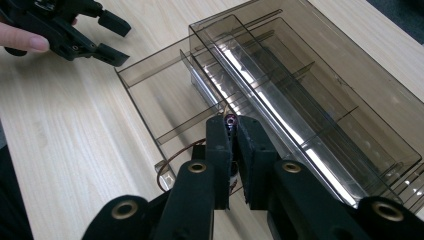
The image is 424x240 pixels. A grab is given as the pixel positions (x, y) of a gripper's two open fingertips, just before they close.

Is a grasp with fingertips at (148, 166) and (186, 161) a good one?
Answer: Yes

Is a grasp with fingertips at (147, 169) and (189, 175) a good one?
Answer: Yes

